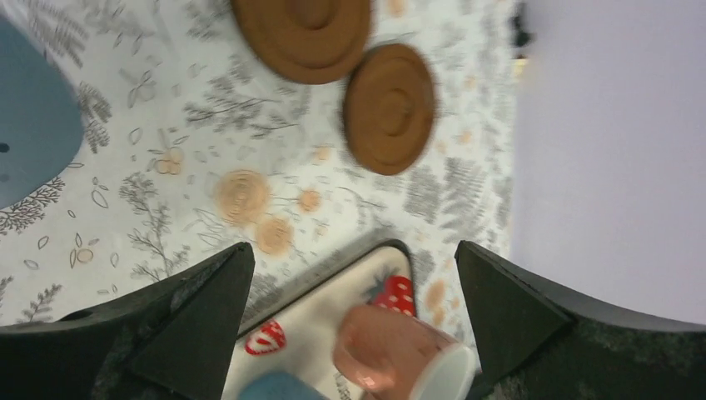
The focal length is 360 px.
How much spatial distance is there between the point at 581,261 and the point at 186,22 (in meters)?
0.533

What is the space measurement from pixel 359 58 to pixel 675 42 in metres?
0.305

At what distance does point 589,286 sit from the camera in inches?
19.66

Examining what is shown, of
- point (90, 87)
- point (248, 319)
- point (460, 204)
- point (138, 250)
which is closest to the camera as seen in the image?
point (90, 87)

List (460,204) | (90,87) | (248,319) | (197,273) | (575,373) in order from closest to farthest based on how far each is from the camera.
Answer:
(575,373)
(197,273)
(90,87)
(248,319)
(460,204)

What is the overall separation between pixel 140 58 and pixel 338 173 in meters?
0.155

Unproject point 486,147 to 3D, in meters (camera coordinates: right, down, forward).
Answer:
(0.158, -0.068, 0.436)

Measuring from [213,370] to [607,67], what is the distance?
0.455 metres

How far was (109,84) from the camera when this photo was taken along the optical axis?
0.182 meters

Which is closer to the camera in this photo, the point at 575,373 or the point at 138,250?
the point at 575,373

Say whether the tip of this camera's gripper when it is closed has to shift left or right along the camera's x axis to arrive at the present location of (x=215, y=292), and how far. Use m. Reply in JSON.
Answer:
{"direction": "left", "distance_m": 0.042}

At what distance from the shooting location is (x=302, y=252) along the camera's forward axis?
0.291m

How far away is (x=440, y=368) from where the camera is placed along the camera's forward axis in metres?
0.274

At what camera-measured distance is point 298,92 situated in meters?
0.253

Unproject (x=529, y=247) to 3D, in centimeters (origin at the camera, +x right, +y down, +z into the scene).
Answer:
(26.5, 6.6, 55.0)

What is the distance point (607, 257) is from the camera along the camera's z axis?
0.463m

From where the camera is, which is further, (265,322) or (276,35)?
(265,322)

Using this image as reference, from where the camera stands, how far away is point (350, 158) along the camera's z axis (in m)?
0.299

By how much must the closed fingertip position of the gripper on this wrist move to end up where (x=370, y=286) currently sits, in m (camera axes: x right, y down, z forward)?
(0.014, 0.061, 0.201)

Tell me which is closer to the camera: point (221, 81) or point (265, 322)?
point (221, 81)

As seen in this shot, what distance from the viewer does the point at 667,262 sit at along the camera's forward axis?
1.356ft

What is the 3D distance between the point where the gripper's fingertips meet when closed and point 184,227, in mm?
131

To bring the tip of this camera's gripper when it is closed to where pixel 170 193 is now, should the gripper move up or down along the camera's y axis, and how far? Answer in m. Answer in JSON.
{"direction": "up", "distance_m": 0.025}

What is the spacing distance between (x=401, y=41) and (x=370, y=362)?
261 millimetres

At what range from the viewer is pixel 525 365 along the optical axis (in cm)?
9.0

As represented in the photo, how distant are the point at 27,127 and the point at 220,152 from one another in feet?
0.299

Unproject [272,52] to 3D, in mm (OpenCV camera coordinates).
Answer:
(-52, -95, 225)
